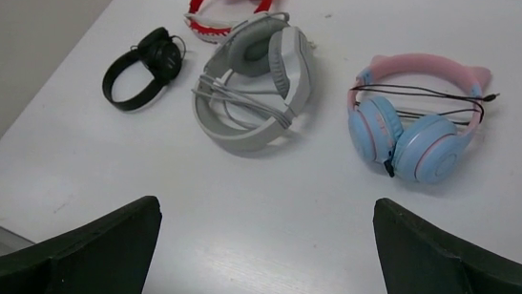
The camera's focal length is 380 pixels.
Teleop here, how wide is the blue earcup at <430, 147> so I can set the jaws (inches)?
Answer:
About 2.8 inches, judging by the image.
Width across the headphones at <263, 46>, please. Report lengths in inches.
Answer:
Around 8.2 inches, I'd say.
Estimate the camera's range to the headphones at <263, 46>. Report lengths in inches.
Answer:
Roughly 23.6 inches from the viewpoint.
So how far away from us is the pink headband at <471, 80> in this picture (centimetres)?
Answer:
About 50.9 centimetres.
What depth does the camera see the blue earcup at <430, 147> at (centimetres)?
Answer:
The blue earcup at <430, 147> sits about 42.2 centimetres away.
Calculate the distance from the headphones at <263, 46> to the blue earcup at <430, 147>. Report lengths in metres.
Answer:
Best guess: 0.312 metres.
